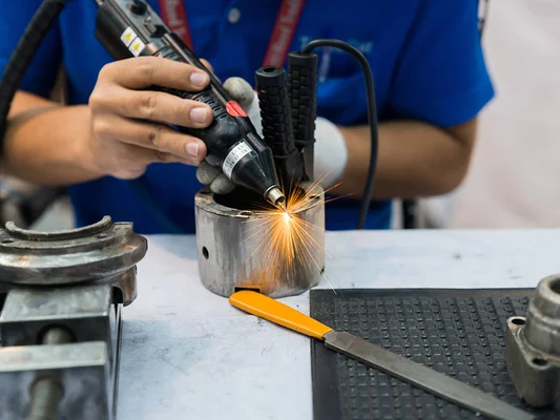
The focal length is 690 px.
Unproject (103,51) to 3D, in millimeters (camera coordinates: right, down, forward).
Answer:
(-238, -213, 931)

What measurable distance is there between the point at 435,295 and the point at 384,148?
37cm

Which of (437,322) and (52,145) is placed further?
(52,145)

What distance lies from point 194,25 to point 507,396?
2.01ft

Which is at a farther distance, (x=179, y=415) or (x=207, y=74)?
(x=207, y=74)

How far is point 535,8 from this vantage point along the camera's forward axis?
1625 millimetres

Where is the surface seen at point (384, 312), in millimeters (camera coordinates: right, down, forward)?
(97, 96, 646)

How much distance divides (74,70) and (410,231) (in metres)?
0.52

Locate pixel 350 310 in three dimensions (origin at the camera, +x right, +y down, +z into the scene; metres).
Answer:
(0.07, 0.09, 0.65)

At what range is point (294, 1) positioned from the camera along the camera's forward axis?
90cm

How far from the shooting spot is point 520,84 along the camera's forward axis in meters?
1.67

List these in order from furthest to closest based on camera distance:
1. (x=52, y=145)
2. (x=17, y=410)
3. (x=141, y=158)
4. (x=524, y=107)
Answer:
(x=524, y=107), (x=52, y=145), (x=141, y=158), (x=17, y=410)

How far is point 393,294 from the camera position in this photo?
2.25ft

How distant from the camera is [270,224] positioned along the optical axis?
643 mm

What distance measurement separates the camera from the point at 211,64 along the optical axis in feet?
3.05

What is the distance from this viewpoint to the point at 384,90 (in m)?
1.01

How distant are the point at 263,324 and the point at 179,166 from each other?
0.38 meters

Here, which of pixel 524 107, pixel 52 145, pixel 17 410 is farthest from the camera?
pixel 524 107

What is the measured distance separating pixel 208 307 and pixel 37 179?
1.57ft

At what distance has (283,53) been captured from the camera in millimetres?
923

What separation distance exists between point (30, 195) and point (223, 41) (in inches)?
17.3

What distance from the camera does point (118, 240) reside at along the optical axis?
1.78ft

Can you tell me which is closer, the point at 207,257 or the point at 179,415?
the point at 179,415
